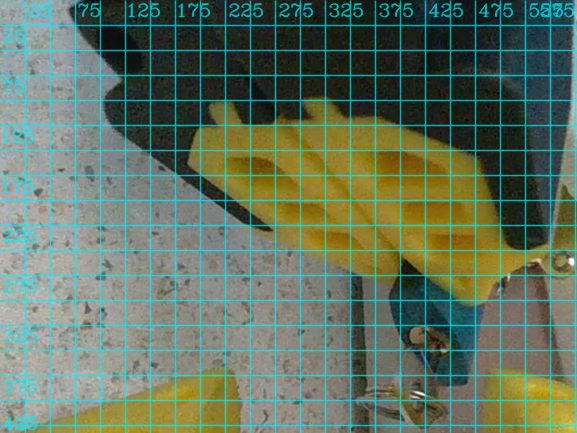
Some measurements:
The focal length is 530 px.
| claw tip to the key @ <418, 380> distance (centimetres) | 1.2 |
